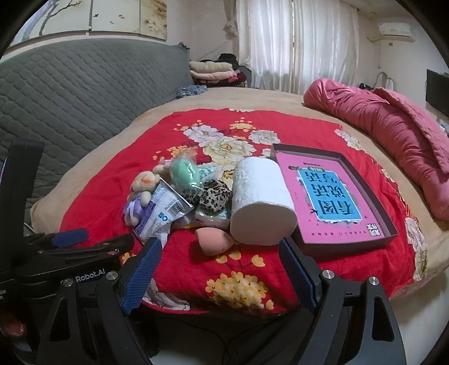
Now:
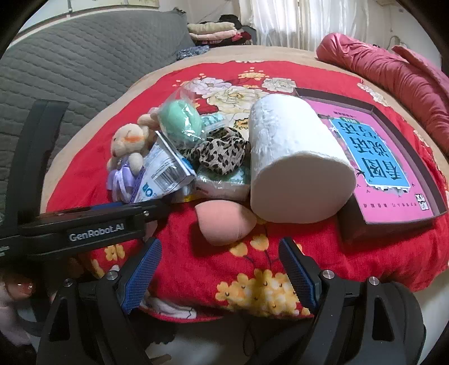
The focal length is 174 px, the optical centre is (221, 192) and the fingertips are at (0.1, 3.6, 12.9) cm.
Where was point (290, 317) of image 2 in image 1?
[258, 311]
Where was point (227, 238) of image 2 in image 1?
[215, 251]
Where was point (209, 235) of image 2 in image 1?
[205, 249]
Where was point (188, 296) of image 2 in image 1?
[187, 289]
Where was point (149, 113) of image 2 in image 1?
[162, 164]
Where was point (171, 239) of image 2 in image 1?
[177, 251]
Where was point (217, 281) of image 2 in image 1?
[207, 279]
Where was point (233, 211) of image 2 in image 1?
[219, 235]
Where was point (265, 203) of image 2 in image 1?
[239, 231]
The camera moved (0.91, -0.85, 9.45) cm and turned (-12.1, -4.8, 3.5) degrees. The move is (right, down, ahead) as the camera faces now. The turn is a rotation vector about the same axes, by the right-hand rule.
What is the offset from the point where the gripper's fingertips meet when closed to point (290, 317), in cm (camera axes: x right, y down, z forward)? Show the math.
Match in image 1: (258, 311)
Lens distortion: too large to triangulate
Estimated depth ~ 13.1 cm
Right of the camera ~ 7.0 cm
Down from the camera ~ 12.6 cm
From the fingertips = (right, down, depth) - fingertips = (7.0, 12.6, 13.1) - (0.1, 3.6, 12.9) = (6.9, 9.0, 0.2) cm
Would the fingertips close on that exact spot? no
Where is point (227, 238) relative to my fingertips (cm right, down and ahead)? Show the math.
Match in image 1: (215, 251)
Lens distortion: too large to triangulate
Estimated depth ~ 13.5 cm
Right of the camera = (x - centre x) * depth / focal length = (227 - 221) * 13.5 / 174 = 0.5 cm
Down from the camera = (y - centre y) * depth / focal length = (238 - 192) * 13.5 / 174 = 3.6 cm
From the fingertips = (right, down, depth) - fingertips = (0.5, 3.6, 13.5) - (0.1, 3.6, 12.9) = (0.4, 0.0, 0.6) cm
Would the fingertips close on that exact spot? maybe
